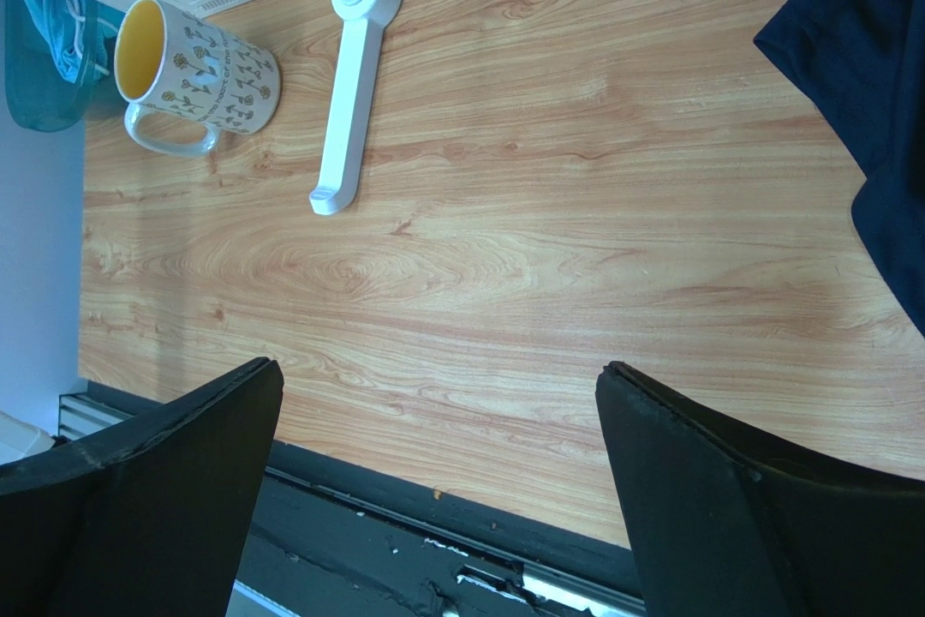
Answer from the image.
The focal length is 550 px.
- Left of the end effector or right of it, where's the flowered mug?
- left
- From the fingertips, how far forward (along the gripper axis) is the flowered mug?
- 36.1 cm
